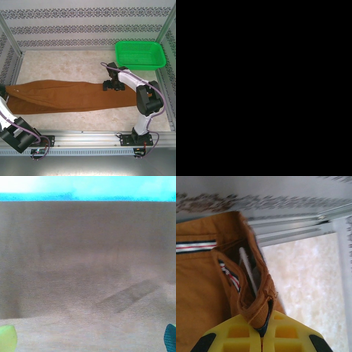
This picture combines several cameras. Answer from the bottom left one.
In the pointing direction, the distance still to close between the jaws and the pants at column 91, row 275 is 45 millimeters.
